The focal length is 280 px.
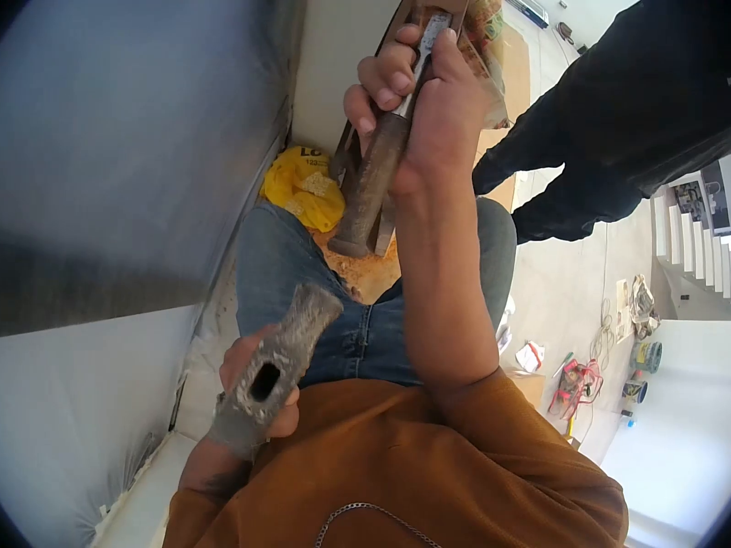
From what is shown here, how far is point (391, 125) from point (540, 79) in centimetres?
239.0

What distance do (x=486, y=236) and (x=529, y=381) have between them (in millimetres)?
881

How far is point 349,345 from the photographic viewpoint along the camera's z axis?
42.9 cm

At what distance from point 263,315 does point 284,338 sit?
0.366 meters

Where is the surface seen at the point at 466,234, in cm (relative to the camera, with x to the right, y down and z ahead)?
(7.4, -2.9, 19.6)

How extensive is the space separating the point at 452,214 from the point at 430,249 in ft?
0.111

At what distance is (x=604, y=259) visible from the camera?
1.601 metres

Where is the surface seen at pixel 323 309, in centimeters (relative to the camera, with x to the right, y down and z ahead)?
(-1.9, 1.6, 12.6)

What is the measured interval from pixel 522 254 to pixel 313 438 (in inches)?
54.20

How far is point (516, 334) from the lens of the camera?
4.139 ft

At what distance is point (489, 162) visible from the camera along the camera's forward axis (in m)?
0.839

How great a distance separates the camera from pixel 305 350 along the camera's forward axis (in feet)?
0.388

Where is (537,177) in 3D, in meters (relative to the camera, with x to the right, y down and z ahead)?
(0.997, -0.555, 1.337)

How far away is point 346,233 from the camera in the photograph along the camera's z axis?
0.545 feet

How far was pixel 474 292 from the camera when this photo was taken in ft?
0.740

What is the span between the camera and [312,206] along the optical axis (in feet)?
3.316

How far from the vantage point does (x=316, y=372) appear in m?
0.394
